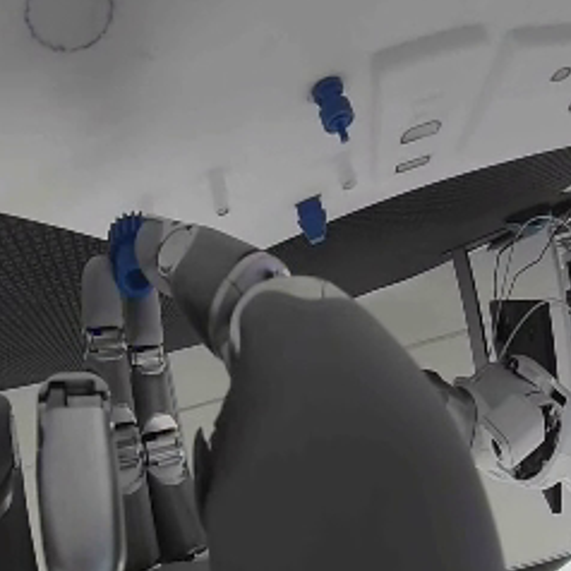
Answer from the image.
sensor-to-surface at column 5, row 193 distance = 0.107 meters
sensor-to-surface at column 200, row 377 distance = 1.374 meters
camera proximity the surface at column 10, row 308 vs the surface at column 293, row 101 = the surface at column 293, row 101
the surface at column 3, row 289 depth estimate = 0.186 meters
